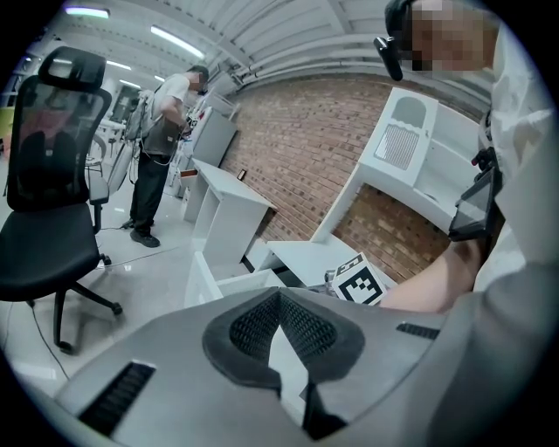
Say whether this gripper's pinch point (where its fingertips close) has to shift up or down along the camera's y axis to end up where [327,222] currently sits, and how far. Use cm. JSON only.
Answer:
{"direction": "up", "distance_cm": 5.3}

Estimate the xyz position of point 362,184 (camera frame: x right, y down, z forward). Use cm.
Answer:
(60.4, -27.3, 84.6)

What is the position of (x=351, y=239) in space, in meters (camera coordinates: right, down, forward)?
(0.520, 0.125, 0.869)

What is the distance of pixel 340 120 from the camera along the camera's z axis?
982 millimetres

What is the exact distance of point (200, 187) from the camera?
146.5 centimetres

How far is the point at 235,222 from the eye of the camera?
3.459 feet

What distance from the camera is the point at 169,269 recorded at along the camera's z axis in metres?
0.86

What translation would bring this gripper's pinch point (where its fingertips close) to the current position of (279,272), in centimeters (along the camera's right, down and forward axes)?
(-0.2, 20.9, 54.4)

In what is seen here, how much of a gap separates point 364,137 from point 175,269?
1897 millimetres

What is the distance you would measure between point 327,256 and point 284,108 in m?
1.85

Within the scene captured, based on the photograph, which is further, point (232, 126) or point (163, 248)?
point (232, 126)

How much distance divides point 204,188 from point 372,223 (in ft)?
5.84

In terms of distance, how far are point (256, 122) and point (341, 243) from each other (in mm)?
2047

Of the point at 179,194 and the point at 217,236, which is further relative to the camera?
the point at 179,194

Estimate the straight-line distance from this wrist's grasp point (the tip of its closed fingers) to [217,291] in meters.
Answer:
0.17

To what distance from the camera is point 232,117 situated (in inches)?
88.03

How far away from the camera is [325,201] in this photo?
3.365ft

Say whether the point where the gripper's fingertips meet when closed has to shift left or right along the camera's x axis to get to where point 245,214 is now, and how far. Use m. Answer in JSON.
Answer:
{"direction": "left", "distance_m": 0.283}

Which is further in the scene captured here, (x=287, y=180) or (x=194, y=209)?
(x=194, y=209)

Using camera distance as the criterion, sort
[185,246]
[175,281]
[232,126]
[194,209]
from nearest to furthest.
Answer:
[175,281]
[185,246]
[194,209]
[232,126]

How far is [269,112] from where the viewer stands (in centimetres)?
158.9

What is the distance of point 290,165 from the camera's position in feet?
4.16

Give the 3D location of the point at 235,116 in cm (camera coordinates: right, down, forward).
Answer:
(-89.2, -218.1, 221.5)

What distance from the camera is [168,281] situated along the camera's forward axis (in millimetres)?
767

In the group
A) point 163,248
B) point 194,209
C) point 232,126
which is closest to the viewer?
point 163,248

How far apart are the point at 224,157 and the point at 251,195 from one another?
4.917 ft

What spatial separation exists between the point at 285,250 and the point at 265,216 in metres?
0.94
